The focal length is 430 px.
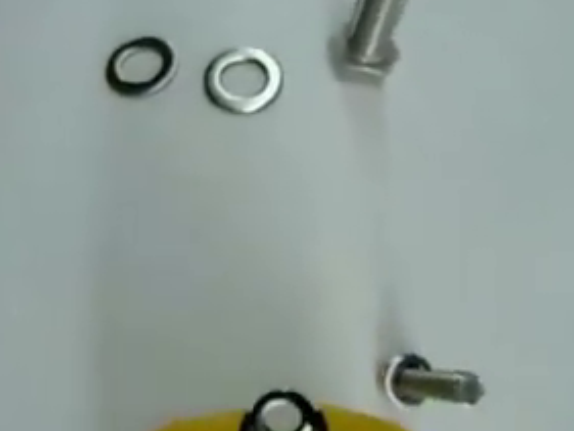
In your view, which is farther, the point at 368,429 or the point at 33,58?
the point at 33,58

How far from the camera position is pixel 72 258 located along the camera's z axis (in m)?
0.16

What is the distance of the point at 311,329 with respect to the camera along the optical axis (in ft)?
0.52

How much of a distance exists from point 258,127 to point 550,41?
19.2 cm

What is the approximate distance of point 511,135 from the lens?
192 mm

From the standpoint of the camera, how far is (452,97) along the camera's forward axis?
195mm

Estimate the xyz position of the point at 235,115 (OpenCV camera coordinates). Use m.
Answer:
(-0.022, -0.043, 0.184)

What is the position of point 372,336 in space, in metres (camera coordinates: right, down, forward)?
(0.033, 0.046, 0.159)

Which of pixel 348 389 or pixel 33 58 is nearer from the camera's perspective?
pixel 348 389

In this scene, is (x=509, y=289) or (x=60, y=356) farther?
(x=509, y=289)

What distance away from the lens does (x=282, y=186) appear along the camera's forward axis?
0.573 feet

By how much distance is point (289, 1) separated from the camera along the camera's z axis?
0.21 metres

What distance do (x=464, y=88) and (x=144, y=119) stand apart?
0.15 metres

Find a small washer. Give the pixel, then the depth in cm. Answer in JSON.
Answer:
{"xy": [278, 423], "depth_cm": 11.7}

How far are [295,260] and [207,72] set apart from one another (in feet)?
0.31

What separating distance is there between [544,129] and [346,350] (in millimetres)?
152

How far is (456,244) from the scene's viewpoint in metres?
0.17

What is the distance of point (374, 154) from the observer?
18.2cm
